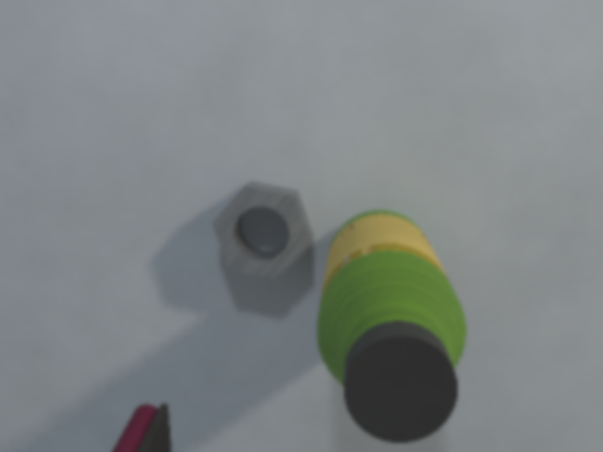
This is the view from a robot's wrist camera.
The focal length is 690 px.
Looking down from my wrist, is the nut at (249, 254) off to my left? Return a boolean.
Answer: true
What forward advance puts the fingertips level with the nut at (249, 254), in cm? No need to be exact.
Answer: 18
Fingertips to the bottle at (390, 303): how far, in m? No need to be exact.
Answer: 0.07
